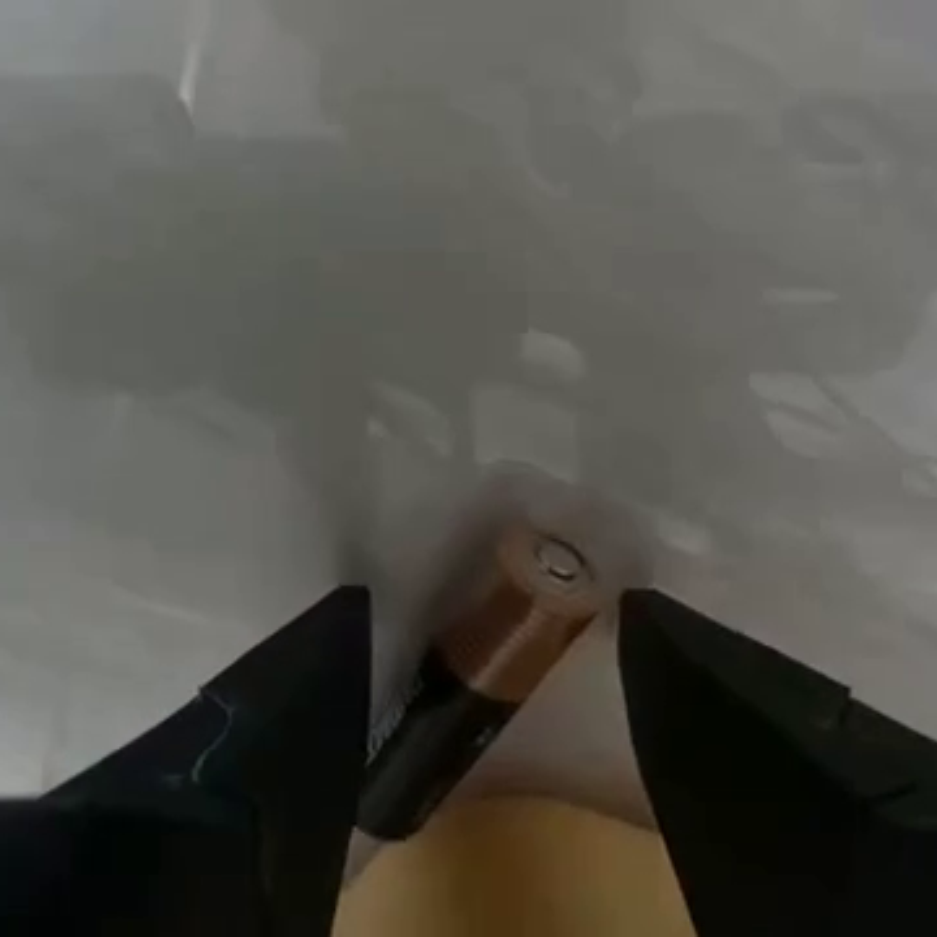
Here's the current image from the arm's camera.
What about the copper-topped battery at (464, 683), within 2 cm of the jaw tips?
Yes
